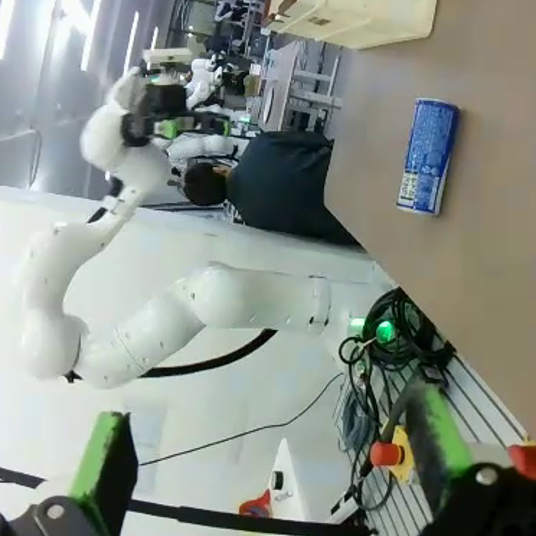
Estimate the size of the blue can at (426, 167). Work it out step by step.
Real size ≈ 13.4 cm
Edge pixels: (417, 213), (439, 101)
Size in the image = sqrt((439 - 417)^2 + (213 - 101)^2) = 114 px
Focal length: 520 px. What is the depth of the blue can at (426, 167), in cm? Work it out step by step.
Depth = focal length * real size / size in the image = 520 * 13.4 / 114 = 61.1 cm
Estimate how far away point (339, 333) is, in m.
0.968
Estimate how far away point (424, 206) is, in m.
0.588
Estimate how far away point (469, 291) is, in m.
0.511
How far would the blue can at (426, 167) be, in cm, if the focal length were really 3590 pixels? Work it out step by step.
Depth = focal length * real size / size in the image = 3590 * 13.4 / 114 = 422.0 cm
